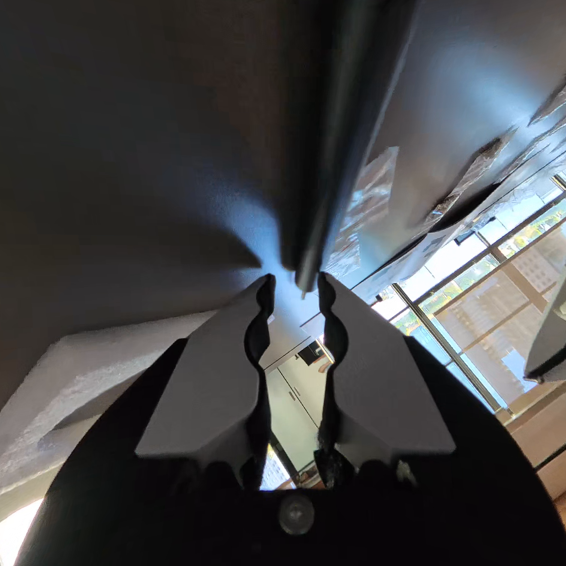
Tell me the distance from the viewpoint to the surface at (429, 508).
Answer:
Somewhere near 4.7 cm.
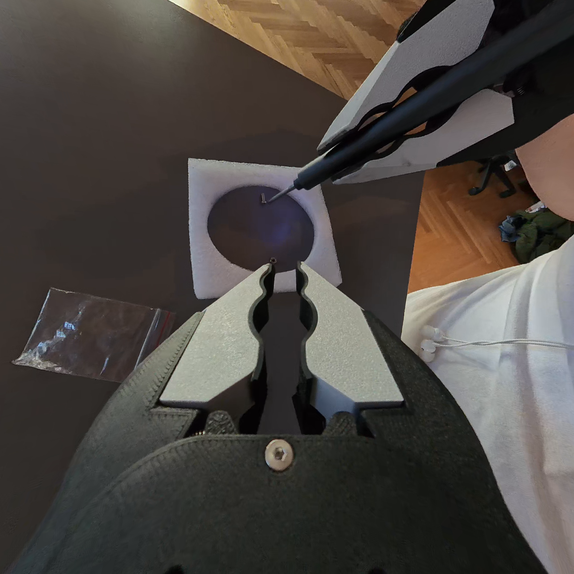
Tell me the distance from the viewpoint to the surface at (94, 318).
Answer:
Somewhere near 15.6 cm.
